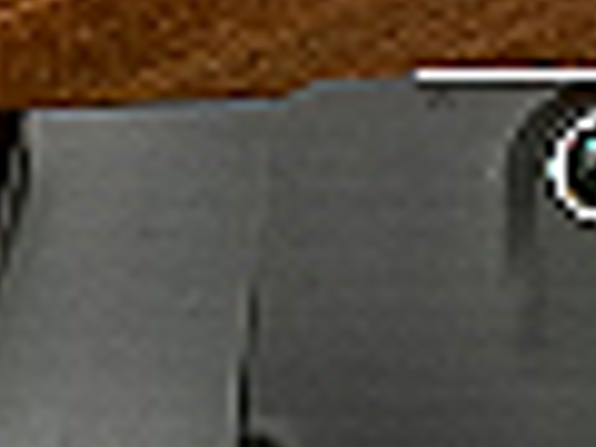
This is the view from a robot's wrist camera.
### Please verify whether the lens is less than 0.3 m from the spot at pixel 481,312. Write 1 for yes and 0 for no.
0

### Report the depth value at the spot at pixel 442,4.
73.7 cm.

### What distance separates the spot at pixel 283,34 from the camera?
76.9 cm.

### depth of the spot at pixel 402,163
44.6 cm.

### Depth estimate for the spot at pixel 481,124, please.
44.0 cm.

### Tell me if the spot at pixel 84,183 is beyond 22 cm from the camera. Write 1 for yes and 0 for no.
1

